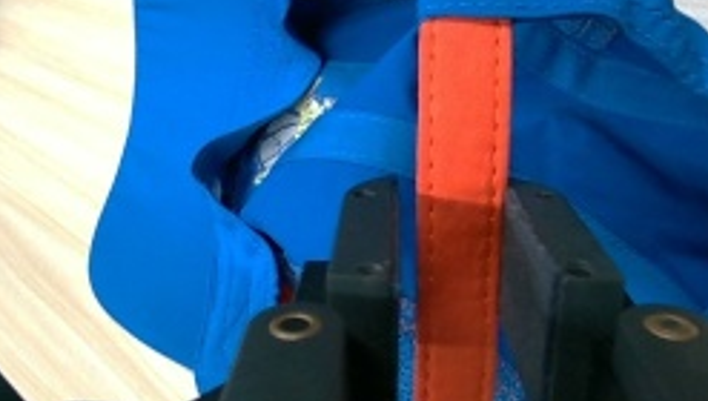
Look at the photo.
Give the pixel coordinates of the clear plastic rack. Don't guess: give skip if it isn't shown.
skip
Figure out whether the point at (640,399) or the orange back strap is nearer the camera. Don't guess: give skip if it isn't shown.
the point at (640,399)
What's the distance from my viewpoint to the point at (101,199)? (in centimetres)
29.9 cm
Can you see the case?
nope
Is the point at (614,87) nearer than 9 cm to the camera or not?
nope
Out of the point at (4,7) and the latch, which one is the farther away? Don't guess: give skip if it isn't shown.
skip
